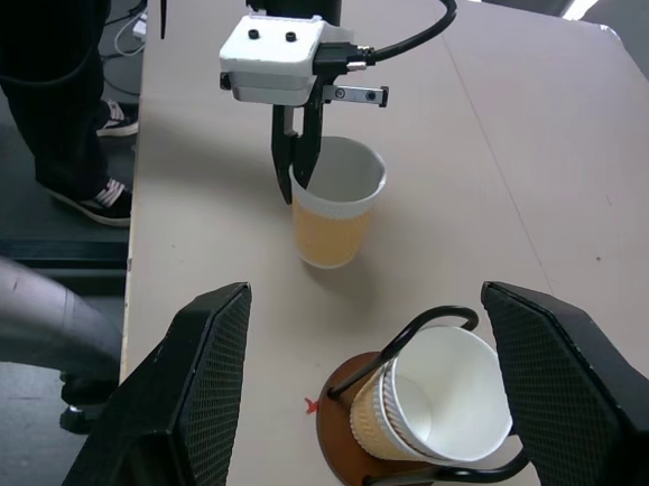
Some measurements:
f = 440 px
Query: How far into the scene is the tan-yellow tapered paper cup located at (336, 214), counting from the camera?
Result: about 0.317 m
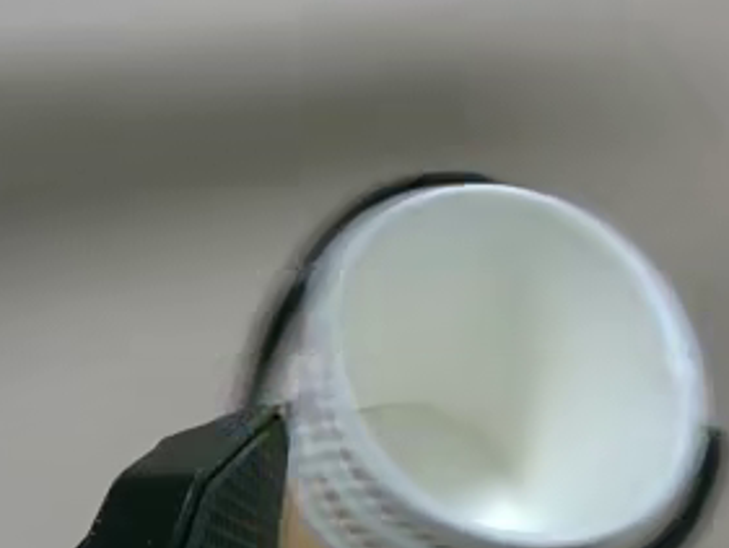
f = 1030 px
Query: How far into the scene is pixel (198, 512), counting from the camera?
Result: about 0.076 m
